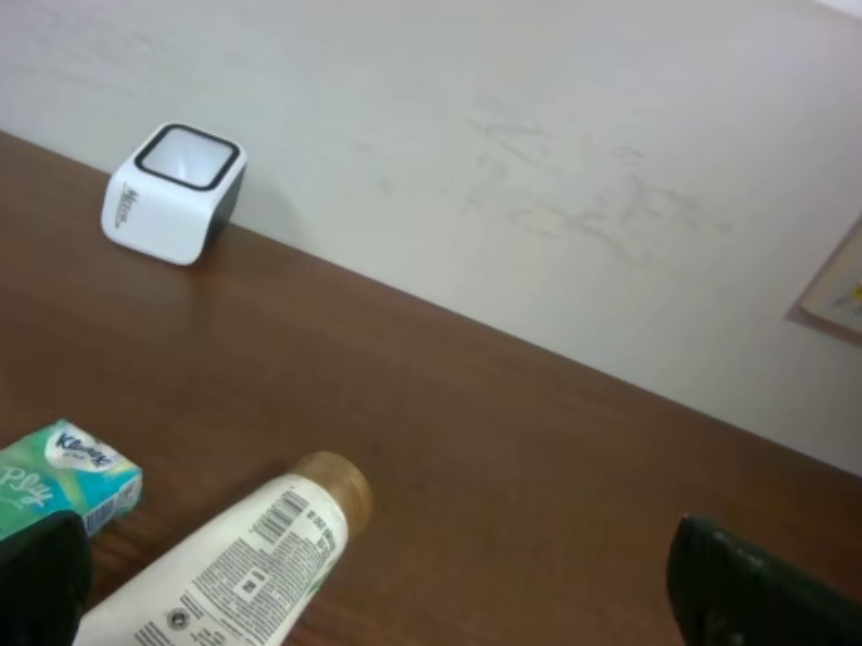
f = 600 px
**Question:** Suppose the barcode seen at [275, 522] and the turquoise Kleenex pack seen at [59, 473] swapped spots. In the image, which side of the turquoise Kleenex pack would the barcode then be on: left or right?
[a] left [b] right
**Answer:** a

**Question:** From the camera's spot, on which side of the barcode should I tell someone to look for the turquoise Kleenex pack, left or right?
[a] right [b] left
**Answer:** b

